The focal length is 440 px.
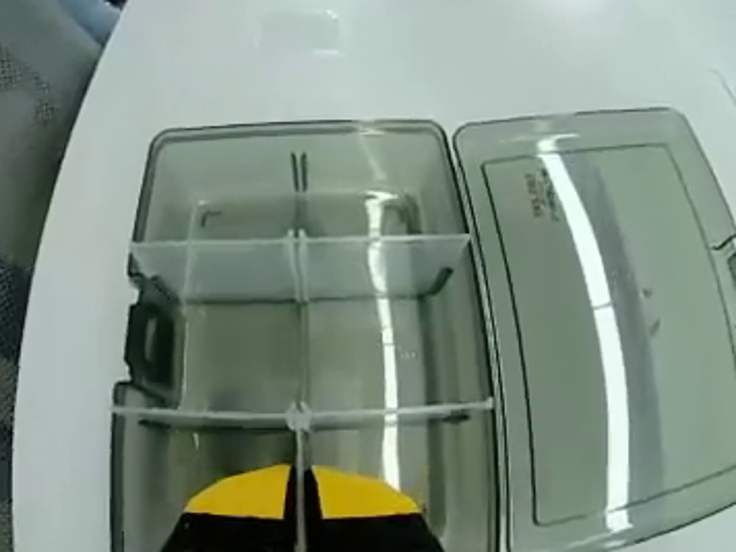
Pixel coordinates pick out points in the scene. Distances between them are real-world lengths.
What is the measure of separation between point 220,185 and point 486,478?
0.158 metres

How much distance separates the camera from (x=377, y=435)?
161 mm

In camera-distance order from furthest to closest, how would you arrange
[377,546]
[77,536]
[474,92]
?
[474,92], [77,536], [377,546]

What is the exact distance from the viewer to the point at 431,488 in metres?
0.155

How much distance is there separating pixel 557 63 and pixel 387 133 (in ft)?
0.633

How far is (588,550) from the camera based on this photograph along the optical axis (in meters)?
0.108

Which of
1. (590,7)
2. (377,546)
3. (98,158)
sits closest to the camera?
(377,546)

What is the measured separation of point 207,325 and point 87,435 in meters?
0.072

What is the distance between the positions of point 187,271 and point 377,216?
90 millimetres

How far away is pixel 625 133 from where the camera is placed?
0.529 ft

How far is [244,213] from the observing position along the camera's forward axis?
0.191m

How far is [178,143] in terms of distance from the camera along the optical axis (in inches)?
6.05

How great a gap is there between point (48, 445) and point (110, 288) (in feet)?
0.259

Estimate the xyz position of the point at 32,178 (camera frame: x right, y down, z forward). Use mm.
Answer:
(-192, -58, 193)

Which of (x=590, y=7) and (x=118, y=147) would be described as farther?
(x=590, y=7)

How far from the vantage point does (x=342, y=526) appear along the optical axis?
80mm

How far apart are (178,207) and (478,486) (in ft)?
0.512

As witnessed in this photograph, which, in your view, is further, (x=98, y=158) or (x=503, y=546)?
(x=98, y=158)

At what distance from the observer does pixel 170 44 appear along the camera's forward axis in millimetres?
239

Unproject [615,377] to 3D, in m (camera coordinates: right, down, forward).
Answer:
(0.086, 0.034, 0.130)

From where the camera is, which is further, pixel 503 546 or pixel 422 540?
pixel 503 546

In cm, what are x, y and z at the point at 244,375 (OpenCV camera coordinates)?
(-4.8, 3.9, 16.4)

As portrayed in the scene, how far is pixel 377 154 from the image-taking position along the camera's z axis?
0.575ft
